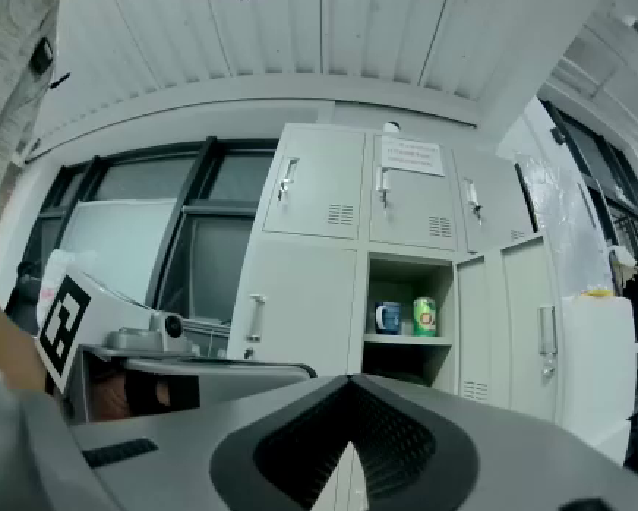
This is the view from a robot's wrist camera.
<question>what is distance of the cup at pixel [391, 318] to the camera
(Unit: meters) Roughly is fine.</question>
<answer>0.56 m</answer>
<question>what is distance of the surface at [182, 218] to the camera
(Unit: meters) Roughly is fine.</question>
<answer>1.51 m</answer>
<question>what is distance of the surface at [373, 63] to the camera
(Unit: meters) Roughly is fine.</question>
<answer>1.27 m</answer>
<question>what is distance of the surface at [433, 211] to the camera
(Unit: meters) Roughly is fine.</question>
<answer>0.59 m</answer>
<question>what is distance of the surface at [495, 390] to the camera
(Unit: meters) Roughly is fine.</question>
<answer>0.33 m</answer>
